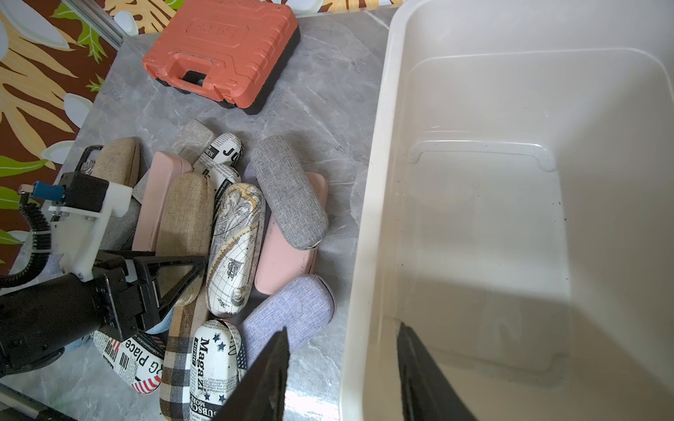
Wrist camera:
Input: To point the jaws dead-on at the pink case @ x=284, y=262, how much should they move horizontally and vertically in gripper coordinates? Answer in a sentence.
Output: To center the pink case @ x=284, y=262 on the tool axis, the gripper moves 6.8 cm to the left and 10.6 cm down.
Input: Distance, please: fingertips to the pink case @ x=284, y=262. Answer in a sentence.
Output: The Euclidean distance from the gripper fingertips to the pink case @ x=284, y=262 is 22.3 cm.
